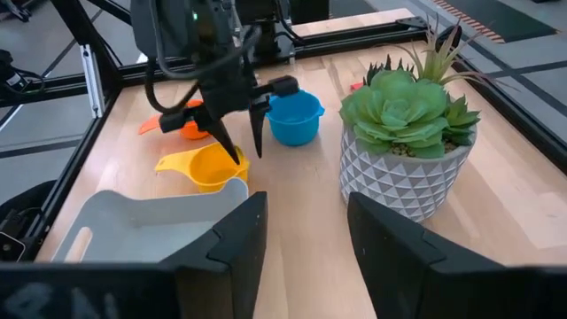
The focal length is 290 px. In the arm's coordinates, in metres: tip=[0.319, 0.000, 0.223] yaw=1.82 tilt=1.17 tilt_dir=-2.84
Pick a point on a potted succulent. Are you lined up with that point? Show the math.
Potted succulent: at (410, 128)
Spot straight below the gripper: below the image
Gap right in the image ≈ 0.093 m
Gap up in the image ≈ 0.137 m
Image right, in the arm's axes = (cos(yaw), sin(yaw)) = (cos(1.82), sin(1.82)) = (-0.247, 0.969)
Image up, in the arm's axes = (-sin(yaw), cos(yaw)) = (-0.969, -0.247)
Move = gap right · image right + gap up · image up = 0.093 · (-0.247, 0.969) + 0.137 · (-0.969, -0.247) = (-0.156, 0.056) m
Target = tip + move = (0.319, 0.000) + (-0.156, 0.056) = (0.163, 0.056) m
Length of the move = √((-0.156)² + 0.056²) = 0.166 m
Lined up (within 0.02 m)? 0.166 ≥ 0.02, so no
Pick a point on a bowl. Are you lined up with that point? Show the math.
Bowl: at (296, 112)
Spot straight below the gripper: below the image
Gap right in the image ≈ -0.015 m
Gap up in the image ≈ 0.335 m
Image right, in the arm's axes = (cos(yaw), sin(yaw)) = (cos(1.82), sin(1.82)) = (-0.247, 0.969)
Image up, in the arm's axes = (-sin(yaw), cos(yaw)) = (-0.969, -0.247)
Move = gap right · image right + gap up · image up = -0.015 · (-0.247, 0.969) + 0.335 · (-0.969, -0.247) = (-0.321, -0.097) m
Target = tip + move = (0.319, 0.000) + (-0.321, -0.097) = (-0.002, -0.097) m
Length of the move = √((-0.321)² + (-0.097)²) = 0.335 m
Lined up (within 0.02 m)? 0.335 ≥ 0.02, so no
